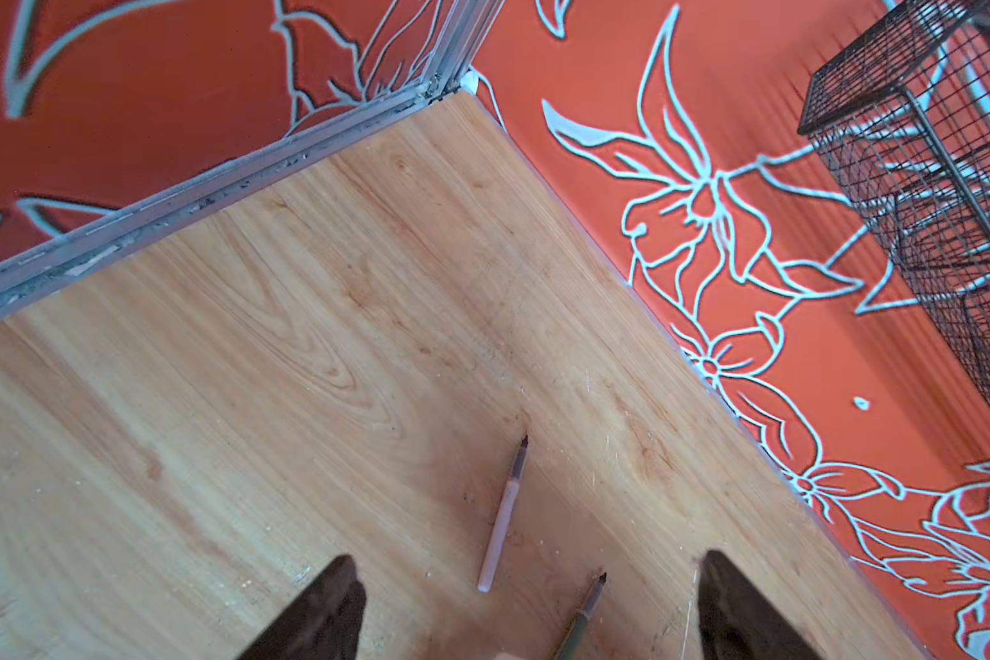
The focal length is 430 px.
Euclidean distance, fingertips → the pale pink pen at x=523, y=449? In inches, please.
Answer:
12.0 in.
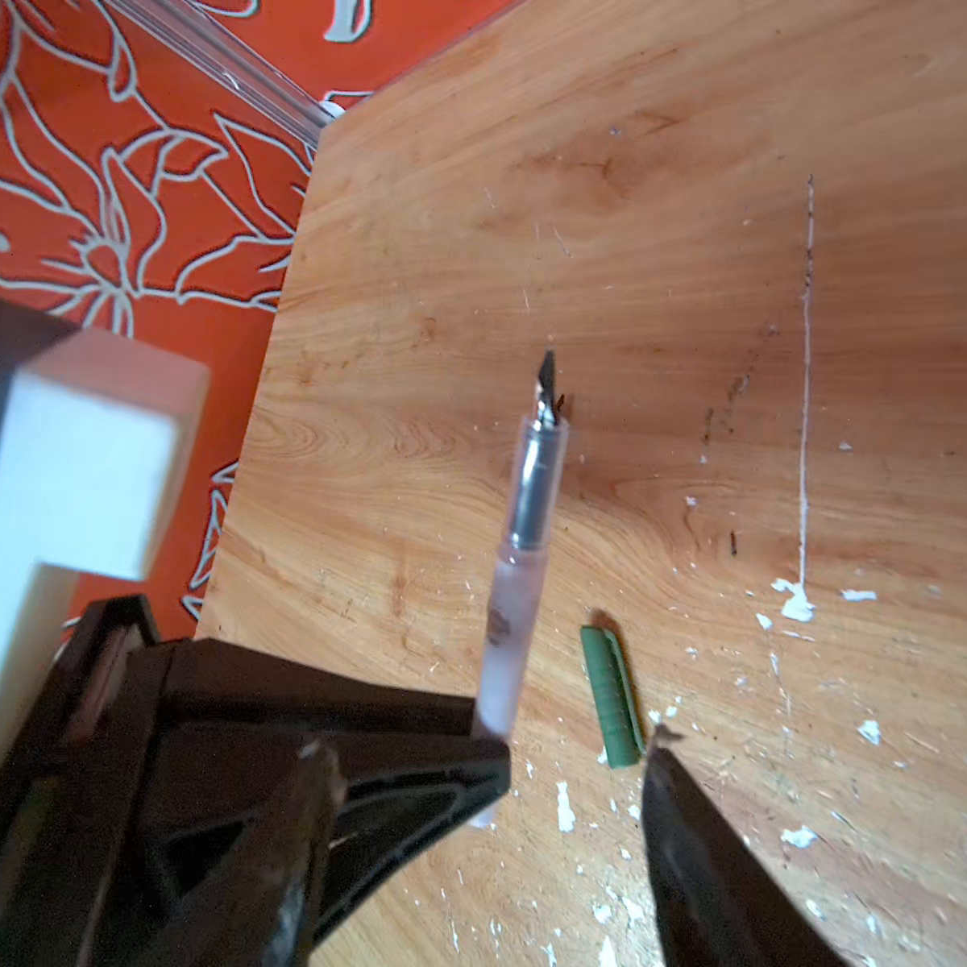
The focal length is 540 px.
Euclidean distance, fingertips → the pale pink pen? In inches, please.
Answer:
1.6 in.
